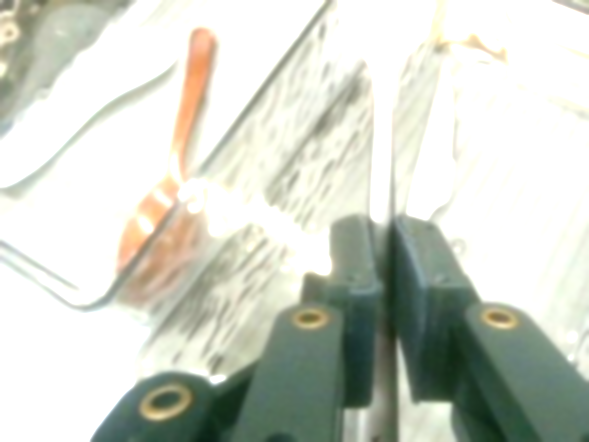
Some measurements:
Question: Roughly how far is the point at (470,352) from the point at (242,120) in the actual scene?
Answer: 14.2 centimetres

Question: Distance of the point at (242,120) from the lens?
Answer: 18.1 centimetres

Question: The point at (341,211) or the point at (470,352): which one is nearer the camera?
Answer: The point at (470,352)

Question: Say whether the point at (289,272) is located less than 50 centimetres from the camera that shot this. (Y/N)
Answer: Y

